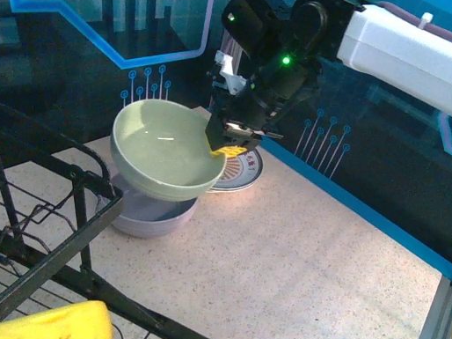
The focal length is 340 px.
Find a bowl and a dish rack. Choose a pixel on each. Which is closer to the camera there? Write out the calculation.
Bowl: at (161, 149), depth ≈ 50.6 cm
Dish rack: at (35, 278), depth ≈ 21.9 cm
Comparison: 21.9 < 50.6
Closer to the camera: dish rack
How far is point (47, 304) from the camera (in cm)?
43.8
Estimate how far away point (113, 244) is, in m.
0.529
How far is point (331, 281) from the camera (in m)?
0.605
